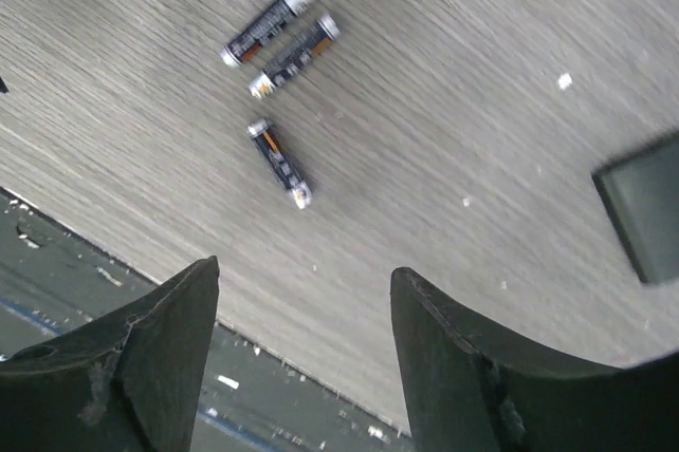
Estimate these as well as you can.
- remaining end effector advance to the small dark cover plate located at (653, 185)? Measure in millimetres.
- 53 mm
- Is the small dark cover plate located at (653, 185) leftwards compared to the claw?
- no
